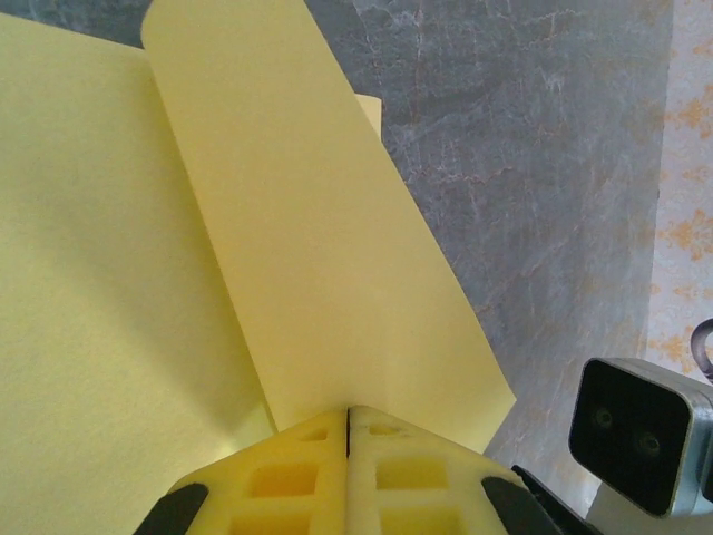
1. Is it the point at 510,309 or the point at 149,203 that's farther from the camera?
point at 510,309
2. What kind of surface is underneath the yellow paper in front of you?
A grey, stone-look surface
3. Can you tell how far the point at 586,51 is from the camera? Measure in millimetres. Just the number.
267
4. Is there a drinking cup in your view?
No, there is no drinking cup in view.
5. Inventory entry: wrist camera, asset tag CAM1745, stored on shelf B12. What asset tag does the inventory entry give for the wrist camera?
CAM1745
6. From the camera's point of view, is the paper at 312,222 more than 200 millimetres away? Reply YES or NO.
NO
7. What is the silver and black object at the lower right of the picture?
A camera device
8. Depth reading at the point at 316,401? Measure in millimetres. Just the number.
93
